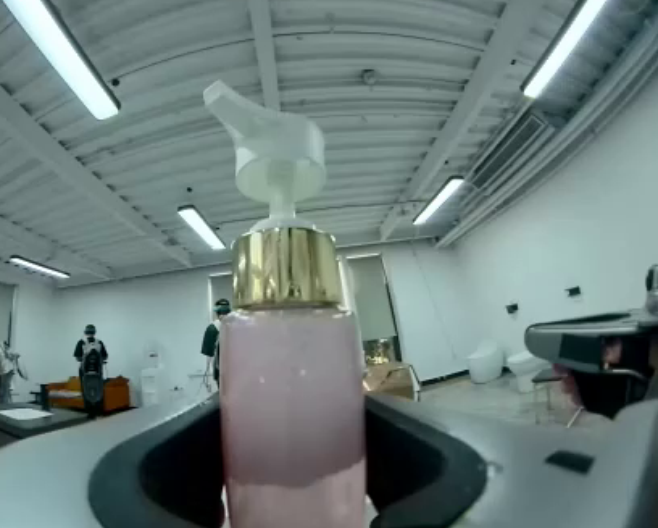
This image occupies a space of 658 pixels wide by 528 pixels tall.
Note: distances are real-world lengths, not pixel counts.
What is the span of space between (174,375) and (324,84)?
4.972 meters

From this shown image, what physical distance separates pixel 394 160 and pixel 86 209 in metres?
3.930

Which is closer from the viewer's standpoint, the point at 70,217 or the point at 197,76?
the point at 197,76

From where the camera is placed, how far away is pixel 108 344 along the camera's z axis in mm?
3636

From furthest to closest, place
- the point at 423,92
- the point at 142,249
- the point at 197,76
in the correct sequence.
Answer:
the point at 142,249 → the point at 423,92 → the point at 197,76

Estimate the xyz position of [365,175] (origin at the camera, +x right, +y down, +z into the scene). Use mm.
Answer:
(476, -1122, 3030)

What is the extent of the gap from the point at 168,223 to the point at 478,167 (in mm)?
4328

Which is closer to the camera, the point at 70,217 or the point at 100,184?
the point at 100,184

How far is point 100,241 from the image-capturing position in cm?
292.2

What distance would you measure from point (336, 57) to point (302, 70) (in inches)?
10.50

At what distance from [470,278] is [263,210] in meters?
4.218

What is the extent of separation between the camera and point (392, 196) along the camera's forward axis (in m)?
3.642

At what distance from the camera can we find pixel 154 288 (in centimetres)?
417.2

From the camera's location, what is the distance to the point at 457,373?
4.414m

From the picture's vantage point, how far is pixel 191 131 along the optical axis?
175.8cm

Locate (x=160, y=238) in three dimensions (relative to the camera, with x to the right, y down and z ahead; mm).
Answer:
(-2480, -409, 3074)

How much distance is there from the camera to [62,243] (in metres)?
2.548

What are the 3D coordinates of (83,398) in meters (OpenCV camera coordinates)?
(-4.276, 2.418, 2.631)

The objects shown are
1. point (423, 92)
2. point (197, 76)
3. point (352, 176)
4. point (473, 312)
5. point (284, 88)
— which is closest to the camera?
point (197, 76)

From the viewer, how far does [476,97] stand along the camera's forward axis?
178.6 centimetres

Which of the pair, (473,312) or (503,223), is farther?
(473,312)

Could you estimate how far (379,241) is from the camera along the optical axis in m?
4.795

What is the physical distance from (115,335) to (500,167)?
7.145 metres
